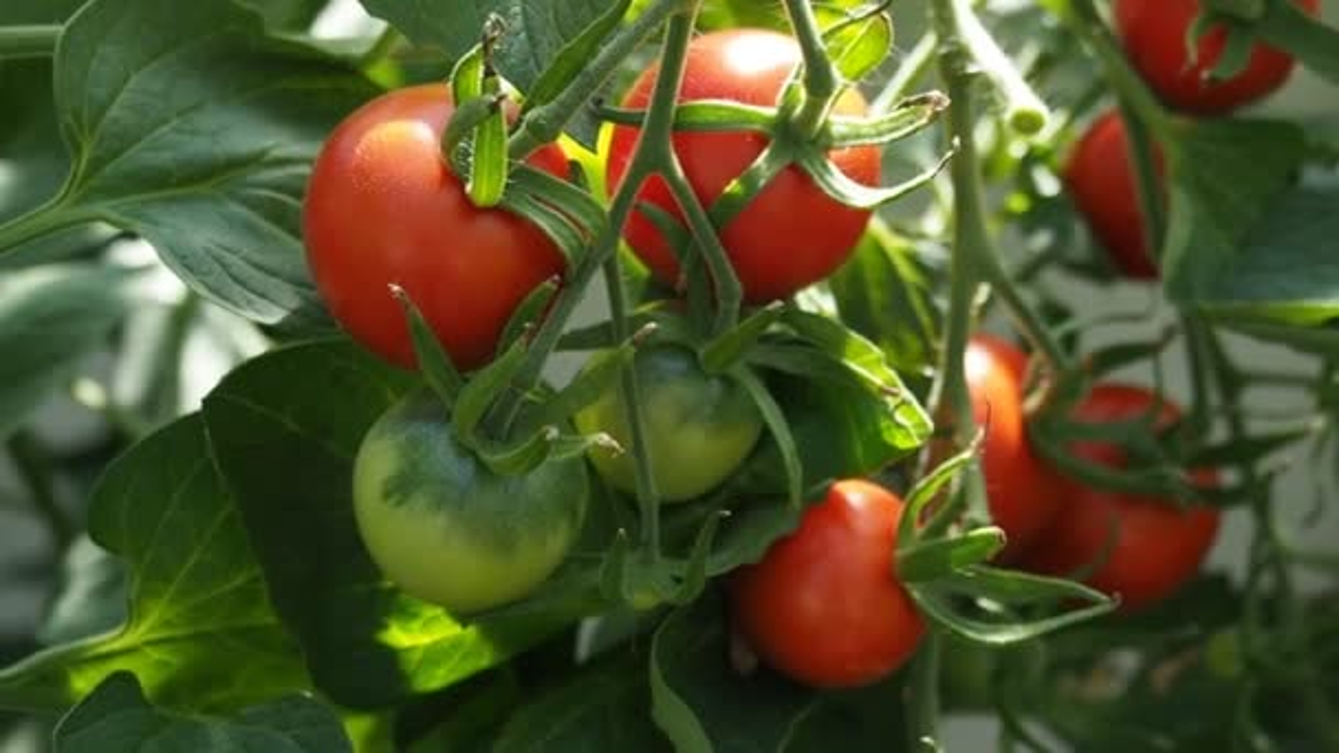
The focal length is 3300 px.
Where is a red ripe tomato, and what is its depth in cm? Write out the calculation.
Pixel: (417, 234)
Edges: (344, 119), (492, 355)
Size in the image = √((492 − 344)² + (355 − 119)²) = 279 px
Actual size ≈ 6.3 cm
Distance from the camera = focal length × actual size / size in the image = 3300 × 6.3 / 279 = 74.5 cm
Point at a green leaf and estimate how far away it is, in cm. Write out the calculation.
Pixel: (320, 536)
Edges: (254, 359), (426, 690)
Size in the image = √((426 − 254)² + (690 − 359)²) = 373 px
Actual size ≈ 9.4 cm
Distance from the camera = focal length × actual size / size in the image = 3300 × 9.4 / 373 = 83.2 cm
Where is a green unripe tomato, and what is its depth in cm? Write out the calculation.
Pixel: (459, 511)
Edges: (355, 463), (564, 558)
Size in the image = √((564 − 355)² + (558 − 463)²) = 230 px
Actual size ≈ 5.2 cm
Distance from the camera = focal length × actual size / size in the image = 3300 × 5.2 / 230 = 74.6 cm
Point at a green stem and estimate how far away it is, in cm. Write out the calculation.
Pixel: (635, 415)
Edges: (611, 256), (655, 558)
Size in the image = √((655 − 611)² + (558 − 256)²) = 305 px
Actual size ≈ 6.9 cm
Distance from the camera = focal length × actual size / size in the image = 3300 × 6.9 / 305 = 74.7 cm
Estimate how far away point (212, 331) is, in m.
1.11
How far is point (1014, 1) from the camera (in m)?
1.14
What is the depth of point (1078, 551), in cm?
96.6
